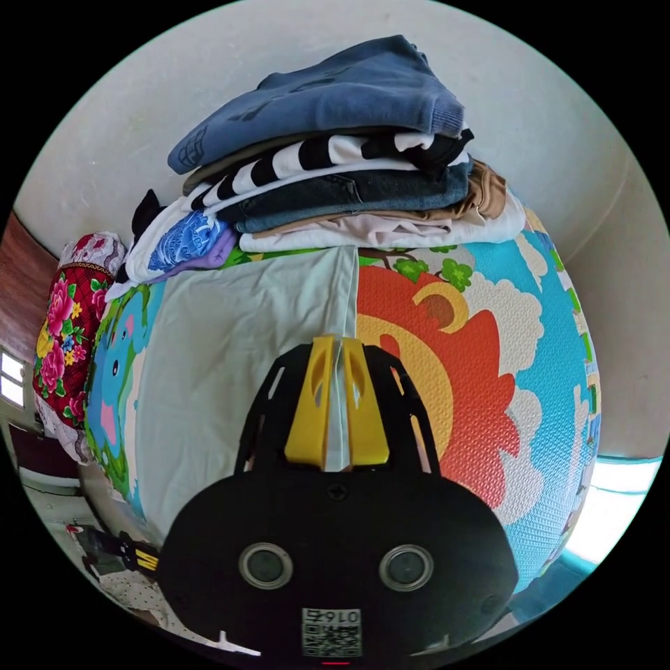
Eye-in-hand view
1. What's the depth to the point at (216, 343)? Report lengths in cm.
33.6
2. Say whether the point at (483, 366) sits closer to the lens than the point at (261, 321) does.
Yep.
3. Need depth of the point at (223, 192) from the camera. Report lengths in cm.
25.0
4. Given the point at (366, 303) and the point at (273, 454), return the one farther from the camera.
point at (366, 303)
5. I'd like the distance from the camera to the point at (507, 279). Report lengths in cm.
27.0
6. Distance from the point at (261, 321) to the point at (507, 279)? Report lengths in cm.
45.9
